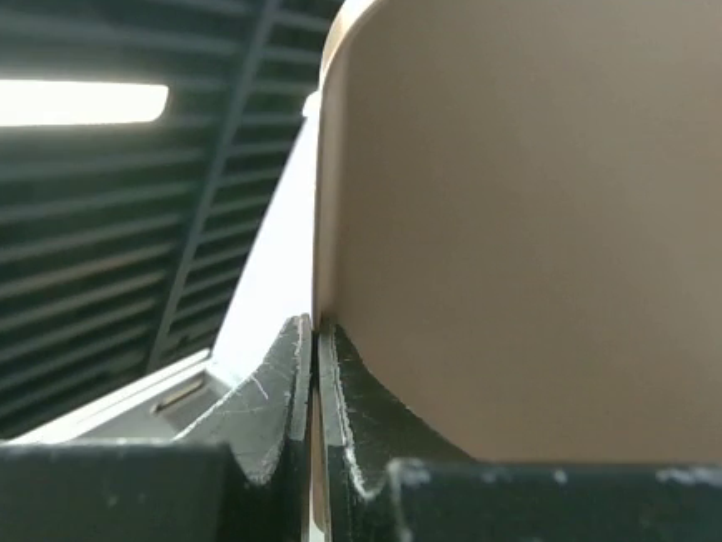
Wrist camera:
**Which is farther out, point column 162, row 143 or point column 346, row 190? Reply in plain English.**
Point column 162, row 143.

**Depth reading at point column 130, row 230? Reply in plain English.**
Approximately 2.57 metres.

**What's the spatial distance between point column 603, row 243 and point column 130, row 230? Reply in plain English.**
About 2.60 metres apart.

